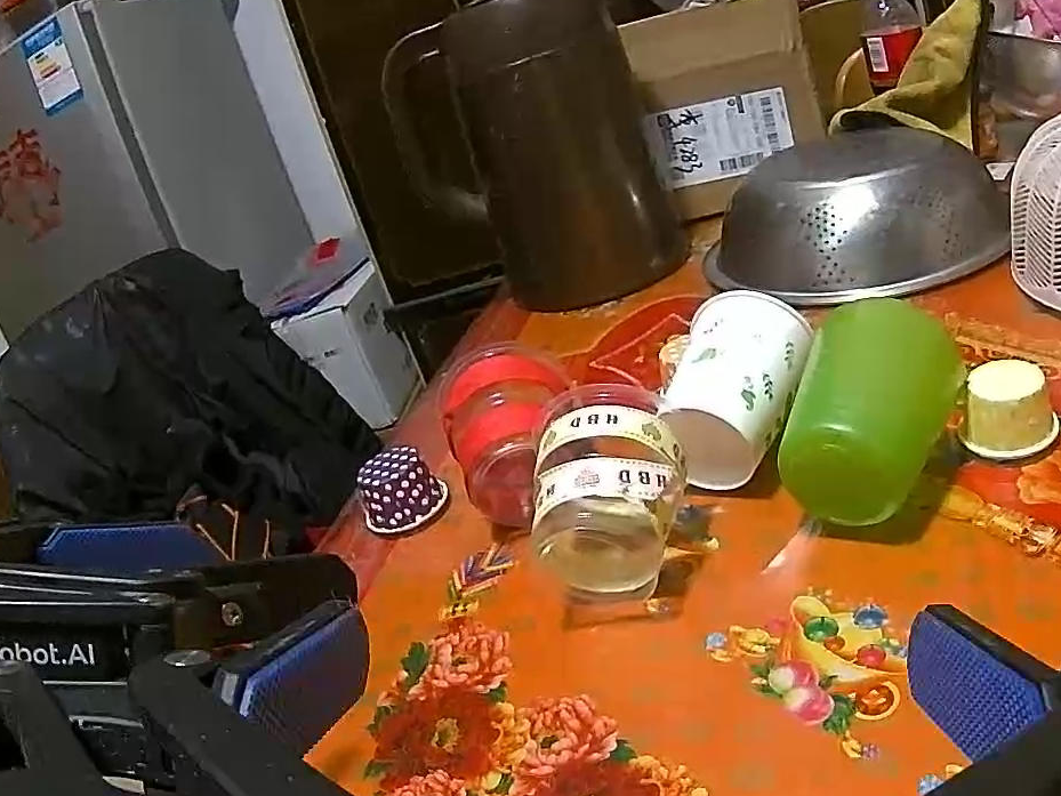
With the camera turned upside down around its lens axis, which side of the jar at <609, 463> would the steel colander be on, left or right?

left

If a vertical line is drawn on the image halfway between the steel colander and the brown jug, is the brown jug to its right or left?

left

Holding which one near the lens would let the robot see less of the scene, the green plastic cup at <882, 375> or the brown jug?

the brown jug

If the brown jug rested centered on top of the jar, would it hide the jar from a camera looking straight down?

yes

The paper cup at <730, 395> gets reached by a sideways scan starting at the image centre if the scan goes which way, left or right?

right

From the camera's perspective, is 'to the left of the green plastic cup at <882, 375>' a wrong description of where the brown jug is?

no

